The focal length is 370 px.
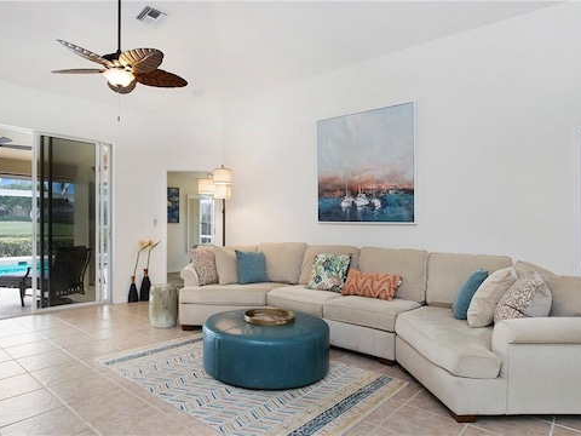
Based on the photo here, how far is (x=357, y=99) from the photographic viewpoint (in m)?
4.64

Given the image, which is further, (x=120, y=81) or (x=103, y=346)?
(x=103, y=346)

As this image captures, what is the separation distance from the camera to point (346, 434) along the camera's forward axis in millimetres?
2175

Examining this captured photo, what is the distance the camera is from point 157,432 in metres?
2.10

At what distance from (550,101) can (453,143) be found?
2.78ft

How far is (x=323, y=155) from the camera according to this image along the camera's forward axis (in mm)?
4893

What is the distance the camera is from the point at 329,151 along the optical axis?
4832 mm

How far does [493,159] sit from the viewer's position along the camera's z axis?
3.76 m

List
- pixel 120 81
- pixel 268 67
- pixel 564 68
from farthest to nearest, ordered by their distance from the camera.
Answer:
pixel 268 67 > pixel 564 68 > pixel 120 81

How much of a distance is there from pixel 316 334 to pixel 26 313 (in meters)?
4.26

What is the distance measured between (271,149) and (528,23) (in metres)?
3.22

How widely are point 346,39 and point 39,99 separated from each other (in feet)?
13.4

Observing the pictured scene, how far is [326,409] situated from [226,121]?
15.7ft

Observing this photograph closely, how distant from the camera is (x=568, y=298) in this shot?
2.63 m

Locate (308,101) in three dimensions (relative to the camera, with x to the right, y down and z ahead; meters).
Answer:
(0.23, -1.60, 5.07)

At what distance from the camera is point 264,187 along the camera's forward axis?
5.55m

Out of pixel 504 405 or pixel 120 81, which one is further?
pixel 120 81

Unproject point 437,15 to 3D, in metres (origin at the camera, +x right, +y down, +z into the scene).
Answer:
(1.37, -1.91, 3.58)

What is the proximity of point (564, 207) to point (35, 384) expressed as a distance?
4599mm

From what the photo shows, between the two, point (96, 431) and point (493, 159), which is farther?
point (493, 159)

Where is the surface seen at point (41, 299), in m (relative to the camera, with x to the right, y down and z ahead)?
(-3.50, 1.15, 4.92)

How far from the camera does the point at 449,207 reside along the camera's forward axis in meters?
4.01

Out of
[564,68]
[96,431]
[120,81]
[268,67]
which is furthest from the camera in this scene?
[268,67]
